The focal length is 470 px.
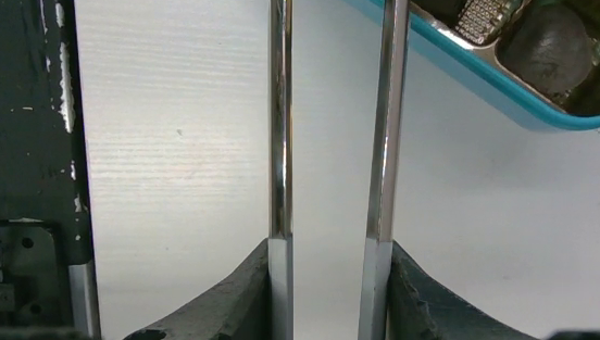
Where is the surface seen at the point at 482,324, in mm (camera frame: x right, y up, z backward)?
(31, -27, -77)

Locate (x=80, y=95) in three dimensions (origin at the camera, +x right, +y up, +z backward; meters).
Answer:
(-0.119, 0.041, -0.268)

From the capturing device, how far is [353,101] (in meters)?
0.270

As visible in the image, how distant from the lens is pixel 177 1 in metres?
0.261

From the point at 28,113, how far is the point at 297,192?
153 millimetres

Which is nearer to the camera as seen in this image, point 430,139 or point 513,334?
point 513,334

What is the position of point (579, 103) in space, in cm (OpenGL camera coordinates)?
(9.7, 2.3, -15.7)

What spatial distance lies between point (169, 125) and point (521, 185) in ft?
0.693

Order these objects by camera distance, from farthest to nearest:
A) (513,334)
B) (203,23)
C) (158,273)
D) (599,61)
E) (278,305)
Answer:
(158,273)
(203,23)
(599,61)
(278,305)
(513,334)

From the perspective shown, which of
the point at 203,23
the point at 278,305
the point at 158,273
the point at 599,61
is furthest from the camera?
the point at 158,273

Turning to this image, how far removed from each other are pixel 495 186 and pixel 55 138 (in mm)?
255

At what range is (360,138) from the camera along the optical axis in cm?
27.3

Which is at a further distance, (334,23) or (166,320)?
(334,23)

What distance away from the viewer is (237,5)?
0.858 ft

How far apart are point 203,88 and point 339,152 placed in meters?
0.084

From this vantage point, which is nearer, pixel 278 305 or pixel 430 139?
pixel 278 305

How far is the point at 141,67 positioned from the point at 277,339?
20.4 centimetres

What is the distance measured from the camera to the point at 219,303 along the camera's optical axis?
0.092 m

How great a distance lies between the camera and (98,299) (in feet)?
0.942

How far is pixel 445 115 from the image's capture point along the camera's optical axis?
0.271m

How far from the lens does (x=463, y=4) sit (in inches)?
7.43

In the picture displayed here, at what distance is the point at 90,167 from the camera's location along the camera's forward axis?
275mm

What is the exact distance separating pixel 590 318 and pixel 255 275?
284 millimetres
